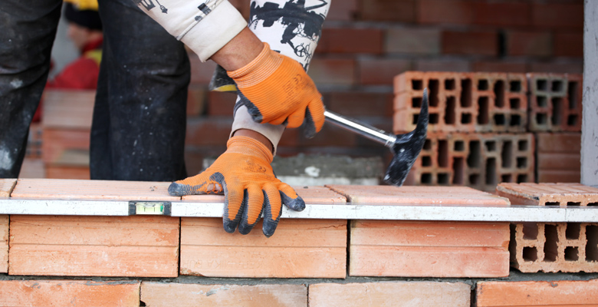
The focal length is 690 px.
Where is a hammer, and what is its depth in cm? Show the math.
Location: (389, 140)
Opposite edges: (211, 77), (420, 151)
Apparent size = √((420 - 211)² + (151 - 77)²) = 222 px
True size ≈ 33.4 cm
Depth = focal length · true size / apparent size = 690 · 33.4 / 222 = 103.8 cm
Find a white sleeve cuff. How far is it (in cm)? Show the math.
Location: (257, 127)
Opposite edges: (234, 116), (280, 138)
Apparent size = √((280 - 234)² + (138 - 116)²) = 51 px
True size ≈ 7.8 cm
Depth = focal length · true size / apparent size = 690 · 7.8 / 51 = 105.5 cm
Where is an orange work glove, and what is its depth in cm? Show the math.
Location: (243, 187)
Opposite edges: (172, 183), (303, 209)
Apparent size = √((303 - 172)² + (209 - 183)²) = 134 px
True size ≈ 18.1 cm
Depth = focal length · true size / apparent size = 690 · 18.1 / 134 = 93.2 cm
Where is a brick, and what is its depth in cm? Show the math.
Location: (94, 245)
Opposite edges: (10, 245), (177, 247)
Apparent size = √((177 - 10)² + (247 - 245)²) = 167 px
True size ≈ 22.7 cm
Depth = focal length · true size / apparent size = 690 · 22.7 / 167 = 93.8 cm
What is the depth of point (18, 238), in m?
0.924
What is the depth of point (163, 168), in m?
1.231
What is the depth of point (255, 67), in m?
0.946
